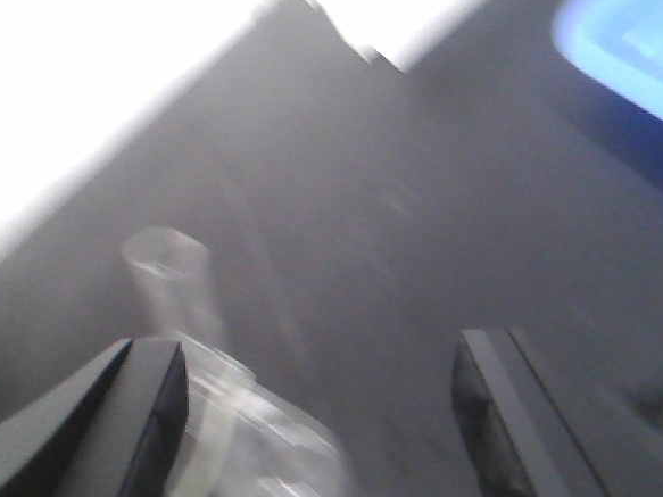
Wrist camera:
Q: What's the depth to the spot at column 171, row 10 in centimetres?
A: 59.6 centimetres
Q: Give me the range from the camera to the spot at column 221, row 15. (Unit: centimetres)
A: 64.0 centimetres
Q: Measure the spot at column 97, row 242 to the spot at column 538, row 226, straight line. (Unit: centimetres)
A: 45.3 centimetres
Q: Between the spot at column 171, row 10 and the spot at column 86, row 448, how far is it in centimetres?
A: 60.6 centimetres
